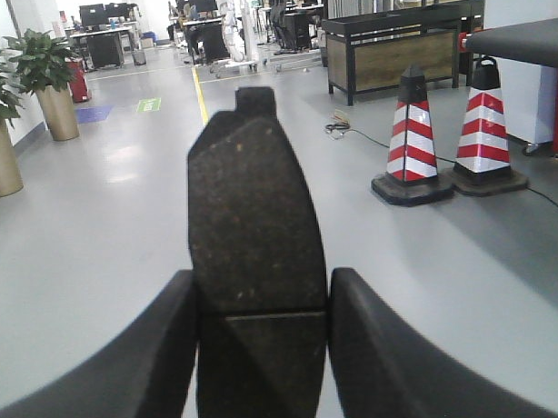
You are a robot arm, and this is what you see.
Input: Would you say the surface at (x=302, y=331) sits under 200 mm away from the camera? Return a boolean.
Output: True
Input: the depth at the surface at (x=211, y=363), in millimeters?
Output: Estimated at 118 mm.
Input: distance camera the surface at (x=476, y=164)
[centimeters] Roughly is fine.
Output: It's 230 cm away.
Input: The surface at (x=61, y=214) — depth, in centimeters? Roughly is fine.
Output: 266 cm, roughly.
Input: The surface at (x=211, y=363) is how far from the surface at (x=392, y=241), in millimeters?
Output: Around 1944 mm, point to point.
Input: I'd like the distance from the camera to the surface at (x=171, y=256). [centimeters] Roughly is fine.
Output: Somewhere near 208 cm.
